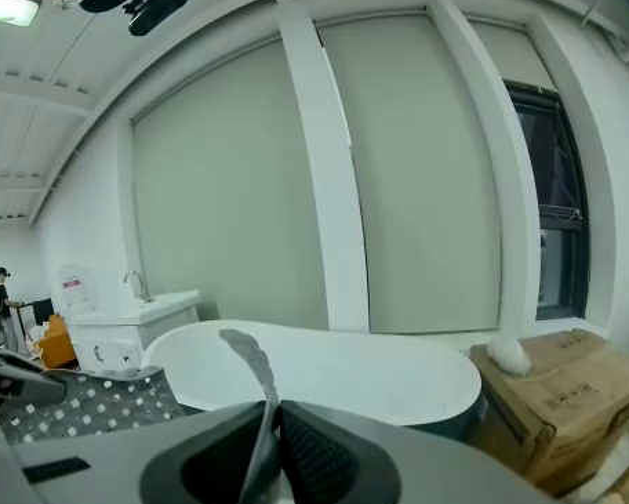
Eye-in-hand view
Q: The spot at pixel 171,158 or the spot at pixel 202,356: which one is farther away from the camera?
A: The spot at pixel 171,158
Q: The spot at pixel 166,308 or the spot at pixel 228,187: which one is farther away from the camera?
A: The spot at pixel 228,187
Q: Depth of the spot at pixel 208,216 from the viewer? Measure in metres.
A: 1.33m
